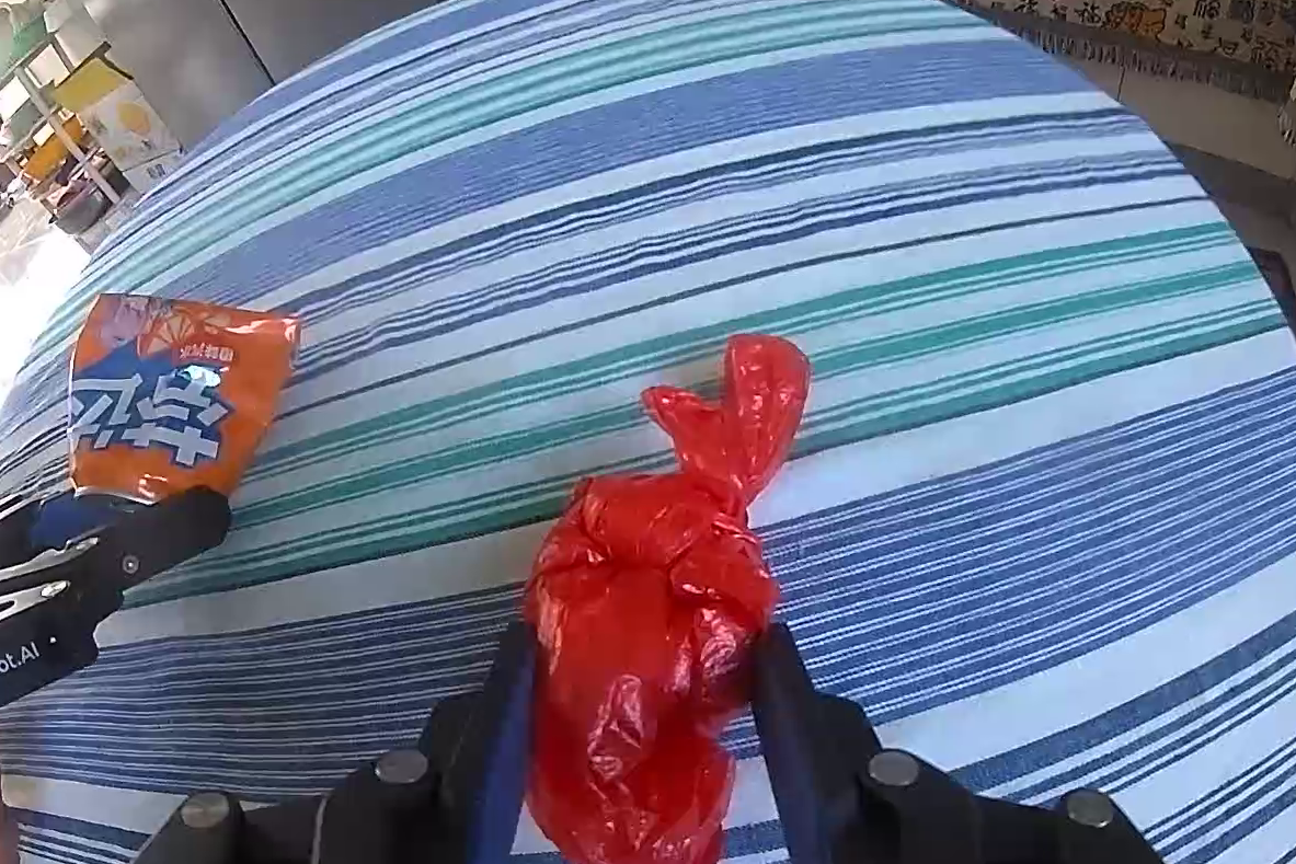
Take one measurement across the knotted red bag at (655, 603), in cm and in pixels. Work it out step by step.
Real span ≈ 4.2 cm
Opposite edges: (533, 576), (764, 627)
Apparent span = √((764 − 533)² + (627 − 576)²) = 237 px
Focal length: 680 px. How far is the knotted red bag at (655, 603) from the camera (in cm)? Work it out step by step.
Distance from the camera = focal length × real span ÷ apparent span = 680 × 4.2 ÷ 237 = 12.1 cm
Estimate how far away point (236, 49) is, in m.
0.846
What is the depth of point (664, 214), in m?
0.207
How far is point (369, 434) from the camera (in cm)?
18.9
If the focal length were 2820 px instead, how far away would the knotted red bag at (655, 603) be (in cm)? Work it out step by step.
Distance from the camera = focal length × real span ÷ apparent span = 2820 × 4.2 ÷ 237 = 50.0 cm
